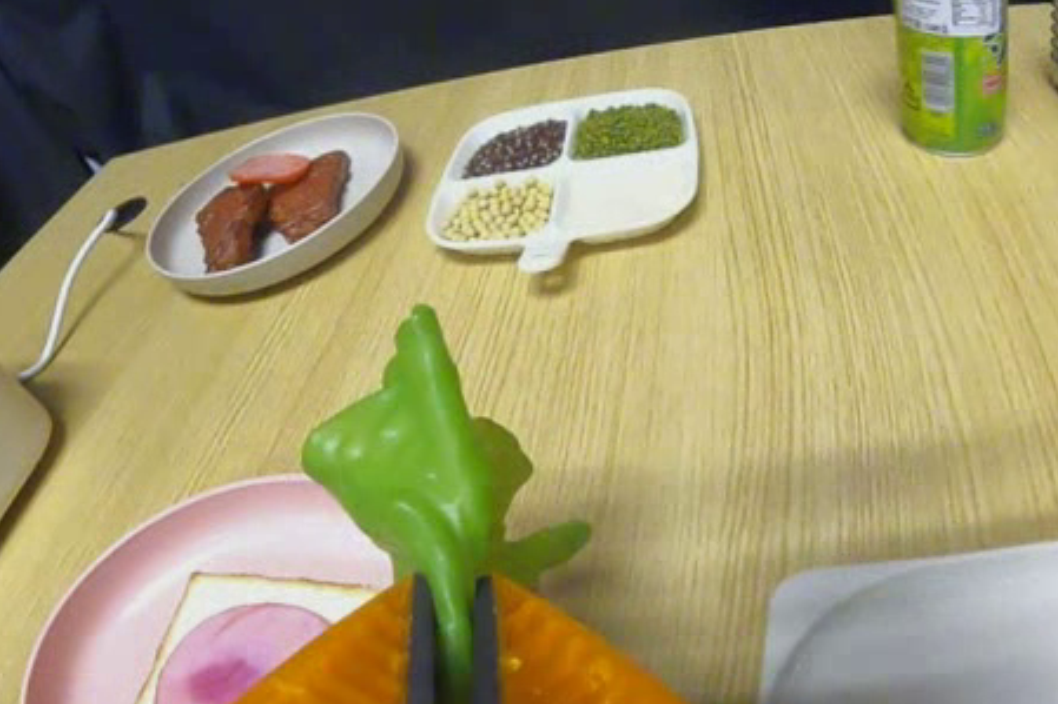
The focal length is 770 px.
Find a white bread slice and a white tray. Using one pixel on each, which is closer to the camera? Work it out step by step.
White bread slice: pixel (210, 589), depth ≈ 24.8 cm
White tray: pixel (618, 196), depth ≈ 39.7 cm
Depths: 24.8 < 39.7
Answer: white bread slice
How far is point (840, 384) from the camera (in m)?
0.270
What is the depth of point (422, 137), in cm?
57.2
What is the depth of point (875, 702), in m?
0.160
